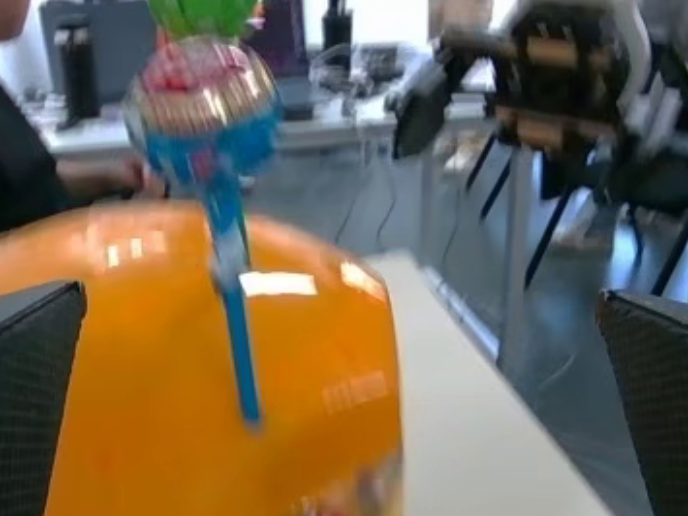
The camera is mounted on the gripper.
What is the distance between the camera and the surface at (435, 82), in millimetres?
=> Approximately 330 mm.
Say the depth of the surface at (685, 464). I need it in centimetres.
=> I'd estimate 8.4 cm.
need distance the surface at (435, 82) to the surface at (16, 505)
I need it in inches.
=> Estimated: 11.2 in.
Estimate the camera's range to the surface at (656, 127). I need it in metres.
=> Close to 0.327 m.
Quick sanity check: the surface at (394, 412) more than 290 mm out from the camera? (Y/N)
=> N
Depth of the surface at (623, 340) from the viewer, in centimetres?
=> I'd say 10.1 cm.
